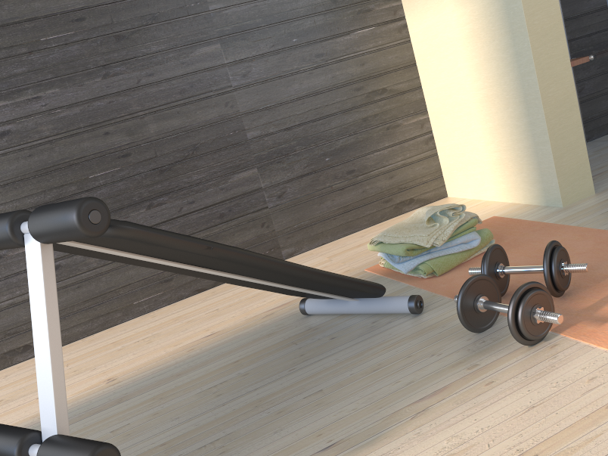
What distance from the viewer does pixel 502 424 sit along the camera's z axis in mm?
1508

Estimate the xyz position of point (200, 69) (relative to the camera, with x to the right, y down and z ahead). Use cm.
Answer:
(-49, -75, 317)

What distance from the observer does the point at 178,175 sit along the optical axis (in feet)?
10.4

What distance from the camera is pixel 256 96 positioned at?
3.29 m

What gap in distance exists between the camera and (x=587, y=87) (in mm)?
3947

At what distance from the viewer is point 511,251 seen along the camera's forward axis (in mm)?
2595

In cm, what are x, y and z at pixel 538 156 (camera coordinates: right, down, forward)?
(106, -32, 300)

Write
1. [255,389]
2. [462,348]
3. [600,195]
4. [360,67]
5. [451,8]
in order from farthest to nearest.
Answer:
[360,67] > [451,8] > [600,195] > [255,389] > [462,348]

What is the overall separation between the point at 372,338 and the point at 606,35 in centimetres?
255

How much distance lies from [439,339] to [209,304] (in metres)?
1.32

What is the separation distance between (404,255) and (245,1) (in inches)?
59.7

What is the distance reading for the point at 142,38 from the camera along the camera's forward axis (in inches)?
120

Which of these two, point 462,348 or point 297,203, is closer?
point 462,348

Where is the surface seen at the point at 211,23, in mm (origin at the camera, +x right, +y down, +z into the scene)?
(-437, -968, 3167)

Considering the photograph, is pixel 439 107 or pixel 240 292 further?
pixel 439 107

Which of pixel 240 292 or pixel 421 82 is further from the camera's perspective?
pixel 421 82

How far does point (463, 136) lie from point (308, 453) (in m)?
2.25

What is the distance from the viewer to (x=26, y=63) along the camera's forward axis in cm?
288

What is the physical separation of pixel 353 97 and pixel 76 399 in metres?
2.00

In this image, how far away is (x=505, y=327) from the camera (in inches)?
77.9

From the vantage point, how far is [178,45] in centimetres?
312

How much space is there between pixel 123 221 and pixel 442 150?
8.36 ft

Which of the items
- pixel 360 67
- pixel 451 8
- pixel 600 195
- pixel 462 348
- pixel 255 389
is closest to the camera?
pixel 462 348
